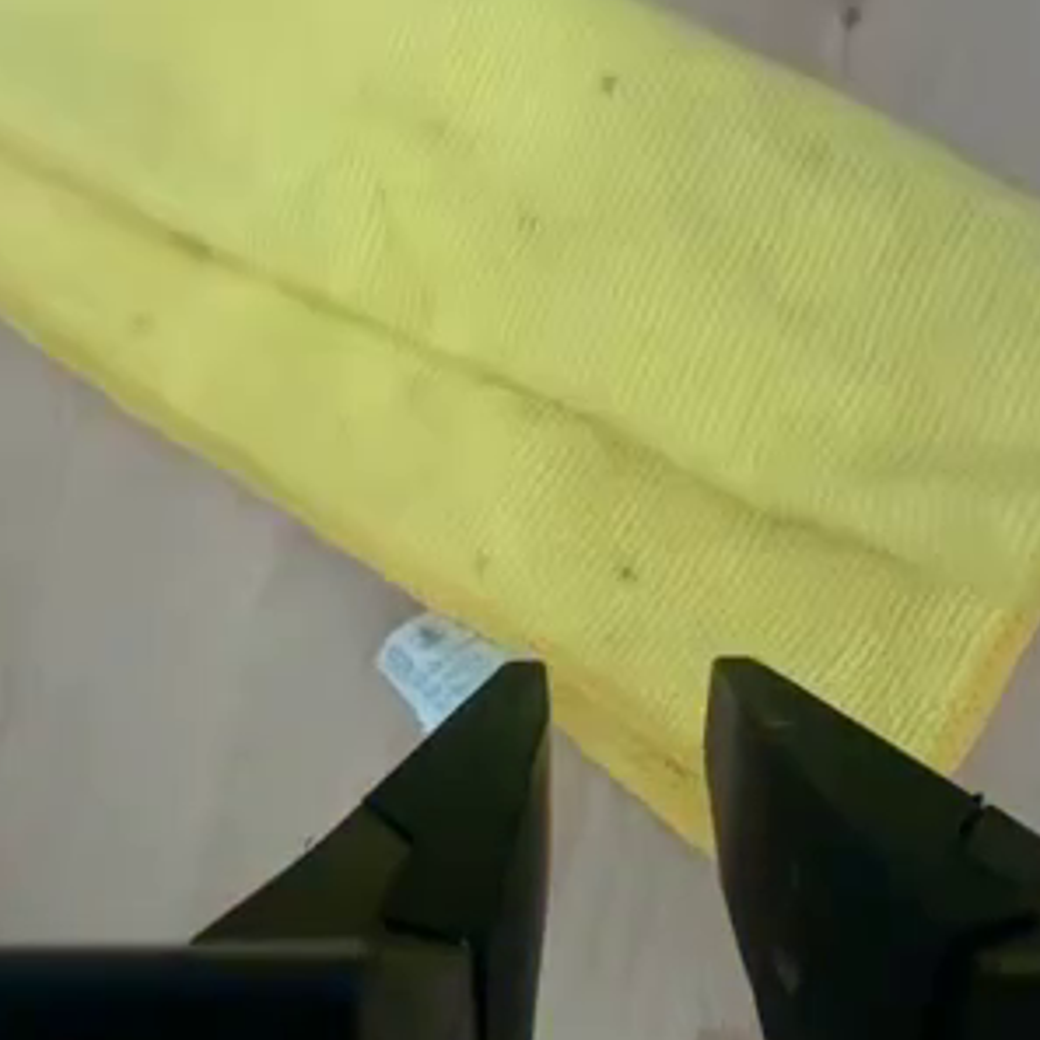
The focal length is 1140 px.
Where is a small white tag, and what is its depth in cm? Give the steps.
Pixel: (432, 667)
Opposite edges: (396, 696), (465, 631)
Span in the image = sqrt((465 - 396)**2 + (696 - 631)**2) = 95 px
Real span ~ 1.8 cm
Depth = focal length * real span / span in the image = 1140 * 1.8 / 95 = 21.6 cm
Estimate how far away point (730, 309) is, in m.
0.20
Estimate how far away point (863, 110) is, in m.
0.20
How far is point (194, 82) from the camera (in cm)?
22.8
